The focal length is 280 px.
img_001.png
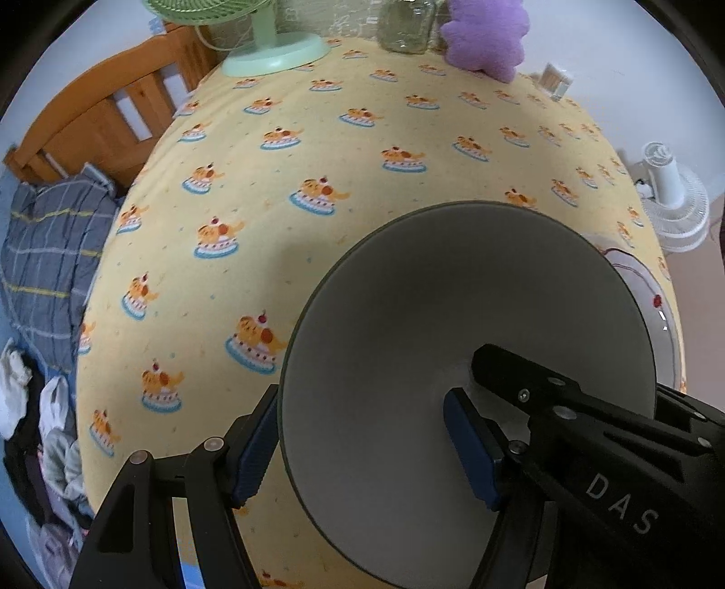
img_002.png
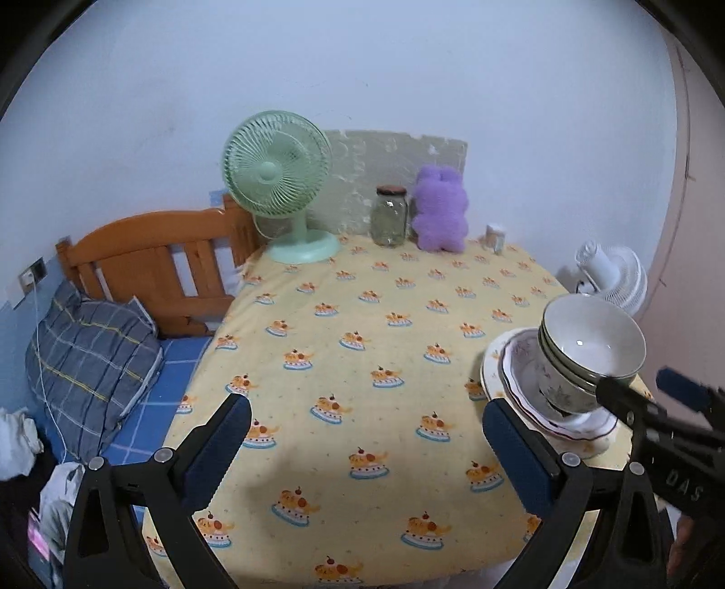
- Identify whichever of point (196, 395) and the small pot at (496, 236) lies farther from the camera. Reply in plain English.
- Ranking point (196, 395) and the small pot at (496, 236) by depth, the farther comes out as the small pot at (496, 236).
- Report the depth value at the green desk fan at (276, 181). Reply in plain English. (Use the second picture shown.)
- Looking through the camera, the green desk fan at (276, 181) is about 427 mm away.
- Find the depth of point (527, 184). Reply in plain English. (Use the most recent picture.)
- The scene depth at point (527, 184) is 639 mm.
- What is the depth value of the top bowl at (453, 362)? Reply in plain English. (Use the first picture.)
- The top bowl at (453, 362) appears at a camera distance of 116 mm.
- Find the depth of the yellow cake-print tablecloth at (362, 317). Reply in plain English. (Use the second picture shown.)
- The camera sees the yellow cake-print tablecloth at (362, 317) at a depth of 424 mm.
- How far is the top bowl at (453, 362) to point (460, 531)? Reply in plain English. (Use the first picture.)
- Straight-line distance, the top bowl at (453, 362) to point (460, 531): 73 mm.
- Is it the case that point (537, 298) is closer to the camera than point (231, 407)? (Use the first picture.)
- Yes.
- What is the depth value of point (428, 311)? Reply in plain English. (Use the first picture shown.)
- From where the picture was taken, point (428, 311) is about 106 mm away.
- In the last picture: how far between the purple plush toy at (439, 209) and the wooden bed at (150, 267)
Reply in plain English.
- The distance of the purple plush toy at (439, 209) from the wooden bed at (150, 267) is about 875 mm.
